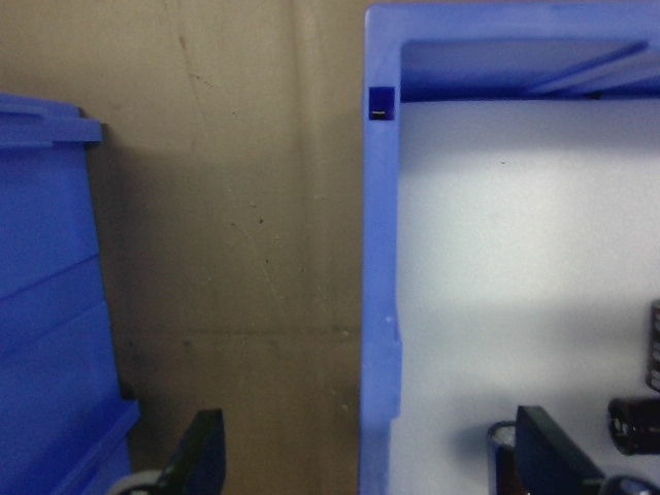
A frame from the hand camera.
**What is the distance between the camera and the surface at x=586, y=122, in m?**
0.253 metres

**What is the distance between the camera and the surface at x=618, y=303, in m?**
0.270 metres

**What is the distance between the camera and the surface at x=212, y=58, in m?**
0.281 metres

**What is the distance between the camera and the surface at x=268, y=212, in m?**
0.298 metres

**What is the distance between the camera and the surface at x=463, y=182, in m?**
0.264 metres

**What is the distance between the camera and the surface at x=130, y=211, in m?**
0.305 metres

